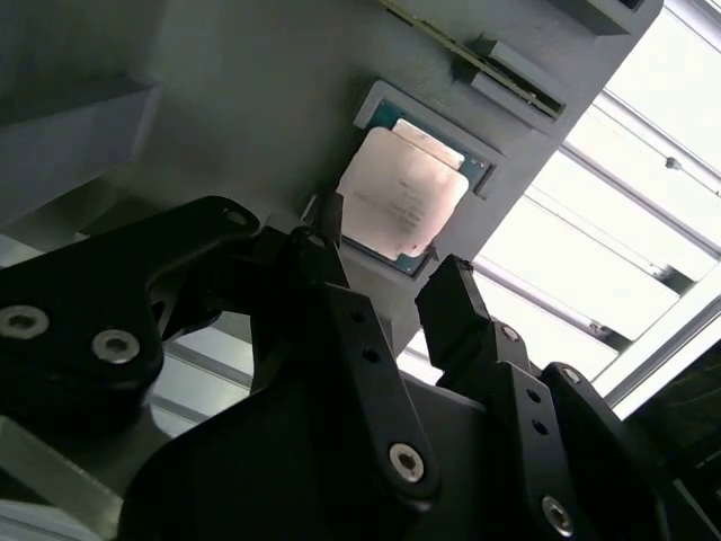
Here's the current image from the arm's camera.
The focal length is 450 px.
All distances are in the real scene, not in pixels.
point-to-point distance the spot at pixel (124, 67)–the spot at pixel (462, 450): 16.9 centimeters.
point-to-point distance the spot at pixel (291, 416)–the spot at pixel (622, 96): 17.5 centimeters.
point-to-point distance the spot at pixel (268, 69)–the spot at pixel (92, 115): 6.1 centimeters.
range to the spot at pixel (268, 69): 16.0 centimeters.
